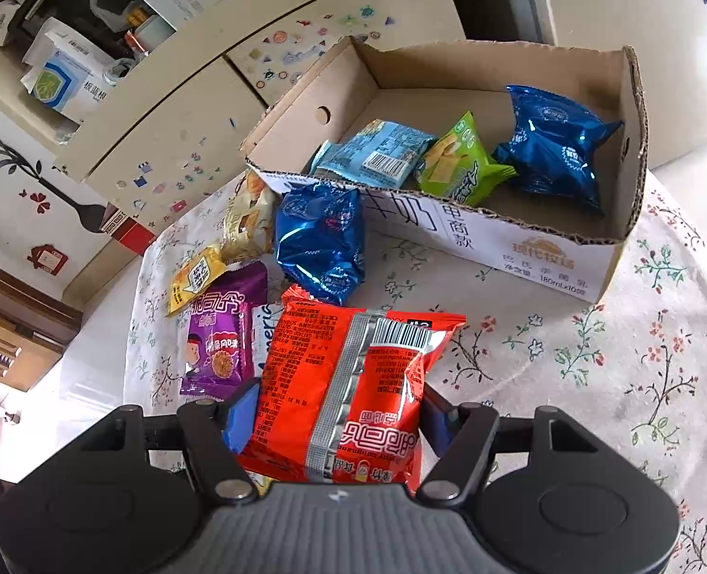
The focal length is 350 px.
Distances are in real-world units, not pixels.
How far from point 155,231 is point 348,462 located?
51.6 centimetres

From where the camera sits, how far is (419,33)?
0.34m

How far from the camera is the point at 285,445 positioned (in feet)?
0.37

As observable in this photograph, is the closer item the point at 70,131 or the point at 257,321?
the point at 257,321

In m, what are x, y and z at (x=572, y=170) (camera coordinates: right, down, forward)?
(0.138, -0.074, 0.181)

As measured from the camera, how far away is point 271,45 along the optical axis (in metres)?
0.32

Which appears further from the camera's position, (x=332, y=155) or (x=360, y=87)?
(x=360, y=87)

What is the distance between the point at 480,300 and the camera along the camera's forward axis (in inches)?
8.52

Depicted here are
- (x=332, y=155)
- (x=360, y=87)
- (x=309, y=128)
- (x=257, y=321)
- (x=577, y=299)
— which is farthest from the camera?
(x=360, y=87)

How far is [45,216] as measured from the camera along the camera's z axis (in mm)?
839

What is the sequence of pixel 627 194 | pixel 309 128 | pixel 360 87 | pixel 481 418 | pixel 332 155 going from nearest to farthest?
pixel 481 418 < pixel 627 194 < pixel 332 155 < pixel 309 128 < pixel 360 87

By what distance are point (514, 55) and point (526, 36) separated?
18.0 cm

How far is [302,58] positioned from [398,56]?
4.36 inches

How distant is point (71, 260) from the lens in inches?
40.49

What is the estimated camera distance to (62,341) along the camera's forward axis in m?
1.15

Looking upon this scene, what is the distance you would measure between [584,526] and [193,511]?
0.07 m

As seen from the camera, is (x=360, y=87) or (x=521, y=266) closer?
(x=521, y=266)

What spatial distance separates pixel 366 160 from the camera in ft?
0.88

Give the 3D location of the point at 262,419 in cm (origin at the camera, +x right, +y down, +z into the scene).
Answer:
(-3.4, 4.9, 12.1)

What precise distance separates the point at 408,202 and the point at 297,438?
0.477 ft

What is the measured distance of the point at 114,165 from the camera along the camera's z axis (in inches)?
14.75

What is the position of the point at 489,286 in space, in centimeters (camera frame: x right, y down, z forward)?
(8.8, -0.1, 21.7)

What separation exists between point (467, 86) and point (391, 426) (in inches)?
13.12
